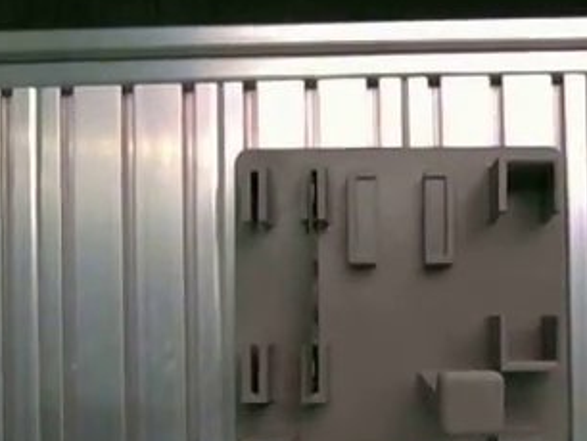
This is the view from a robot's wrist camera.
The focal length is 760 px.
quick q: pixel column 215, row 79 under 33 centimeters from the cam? no
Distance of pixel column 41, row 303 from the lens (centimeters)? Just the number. 50.4
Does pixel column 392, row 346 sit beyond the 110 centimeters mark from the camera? no
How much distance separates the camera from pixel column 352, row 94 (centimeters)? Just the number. 50.0
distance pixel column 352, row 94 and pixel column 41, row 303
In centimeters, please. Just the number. 24.0
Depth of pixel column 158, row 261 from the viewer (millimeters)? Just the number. 499
